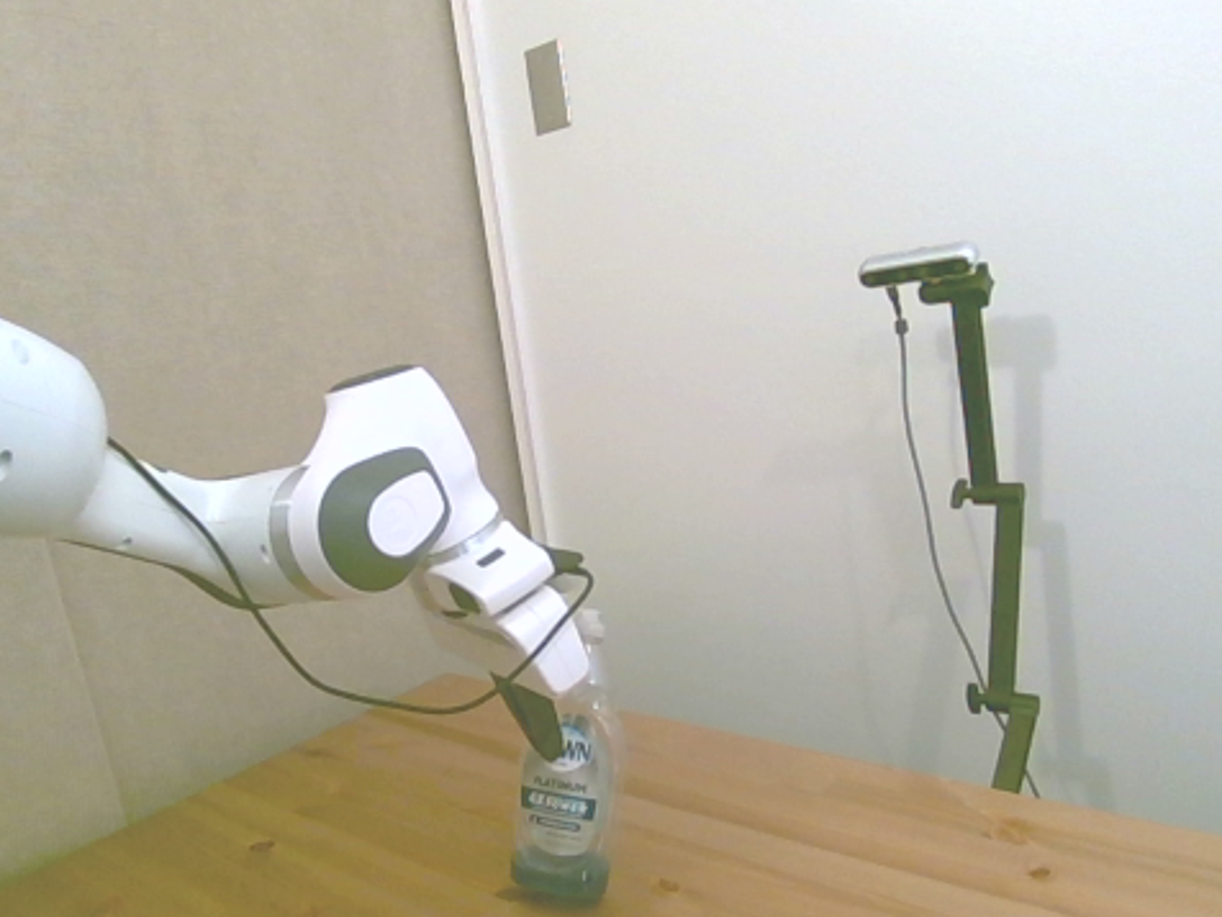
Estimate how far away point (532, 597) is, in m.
0.722
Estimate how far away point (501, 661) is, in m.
0.776
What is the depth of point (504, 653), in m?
0.762
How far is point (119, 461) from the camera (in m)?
0.630
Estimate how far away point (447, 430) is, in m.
0.714
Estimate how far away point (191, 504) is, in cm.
67.8
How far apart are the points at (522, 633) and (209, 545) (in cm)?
22.0
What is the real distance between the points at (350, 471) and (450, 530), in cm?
10.2
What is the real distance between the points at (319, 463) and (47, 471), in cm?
19.0
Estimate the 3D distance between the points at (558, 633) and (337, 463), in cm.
19.3
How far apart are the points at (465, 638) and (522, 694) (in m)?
0.065
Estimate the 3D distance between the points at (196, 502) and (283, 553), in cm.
8.3
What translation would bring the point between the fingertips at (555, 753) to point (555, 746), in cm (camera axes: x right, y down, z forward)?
0.0, -0.9, -1.2
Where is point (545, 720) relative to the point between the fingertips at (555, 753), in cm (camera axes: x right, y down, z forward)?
-0.7, -3.2, -2.7
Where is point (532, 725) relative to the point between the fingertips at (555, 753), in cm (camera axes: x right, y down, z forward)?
-1.8, -2.8, -2.9
